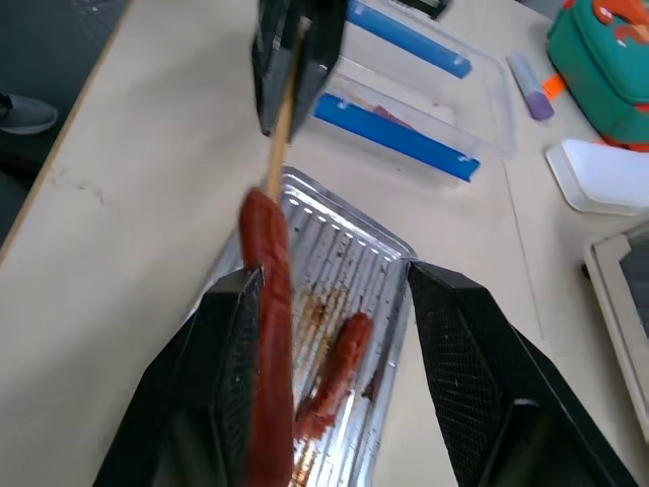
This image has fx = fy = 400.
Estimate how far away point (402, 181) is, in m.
0.373
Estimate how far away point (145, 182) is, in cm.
26.4
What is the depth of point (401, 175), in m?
0.376
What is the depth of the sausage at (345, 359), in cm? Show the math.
Real span ≈ 8.4 cm
Edges: (307, 436), (367, 317)
Span in pixels = √((367 - 307)² + (436 - 317)²) = 133 px
Depth = focal length × real span / span in pixels = 400 × 8.4 / 133 = 25.3 cm
